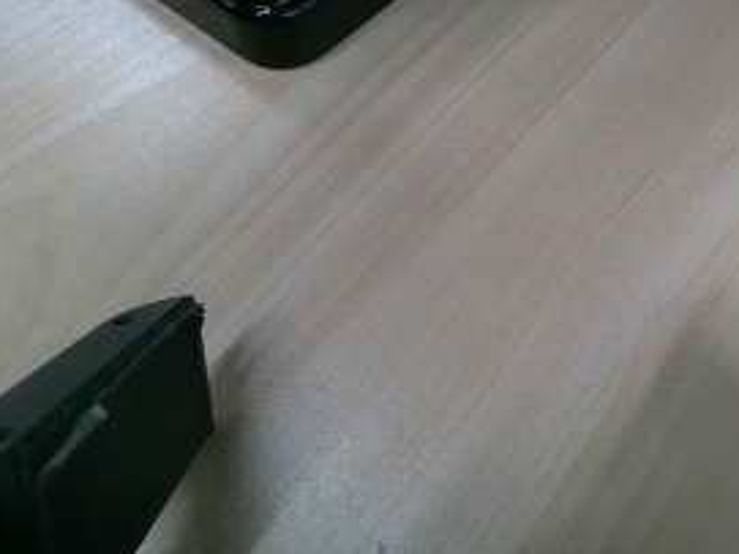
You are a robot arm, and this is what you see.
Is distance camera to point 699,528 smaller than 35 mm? no
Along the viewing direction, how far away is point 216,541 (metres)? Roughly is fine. It's about 0.09 m away.
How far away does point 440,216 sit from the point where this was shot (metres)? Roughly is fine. Around 0.11 m.
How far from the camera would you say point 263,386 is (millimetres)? 102 mm from the camera.
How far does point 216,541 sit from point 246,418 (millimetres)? They're about 19 mm apart.
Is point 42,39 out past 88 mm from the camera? yes
